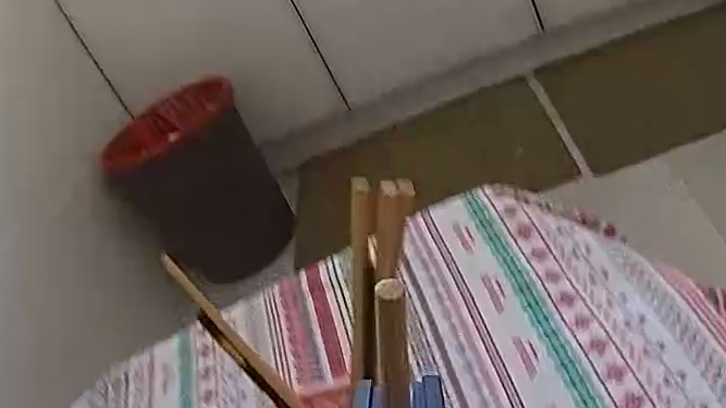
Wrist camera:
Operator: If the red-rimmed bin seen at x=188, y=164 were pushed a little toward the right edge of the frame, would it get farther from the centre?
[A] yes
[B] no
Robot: B
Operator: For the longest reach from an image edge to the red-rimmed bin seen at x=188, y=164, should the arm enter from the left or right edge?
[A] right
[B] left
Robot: A
